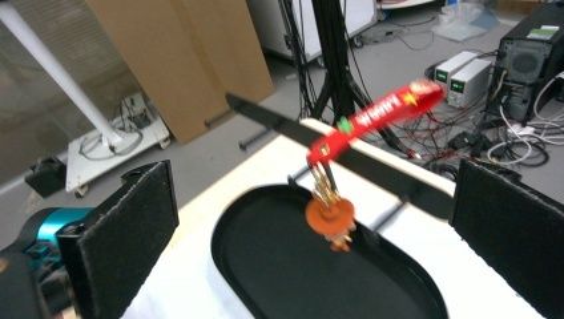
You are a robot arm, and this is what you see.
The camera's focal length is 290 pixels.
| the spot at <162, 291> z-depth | 37.5 cm |
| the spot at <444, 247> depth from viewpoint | 31.6 cm |
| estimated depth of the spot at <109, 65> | 191.2 cm |
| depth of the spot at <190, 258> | 40.1 cm |
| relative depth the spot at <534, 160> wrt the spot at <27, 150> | -89.1 cm |
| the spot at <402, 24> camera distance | 217.4 cm |
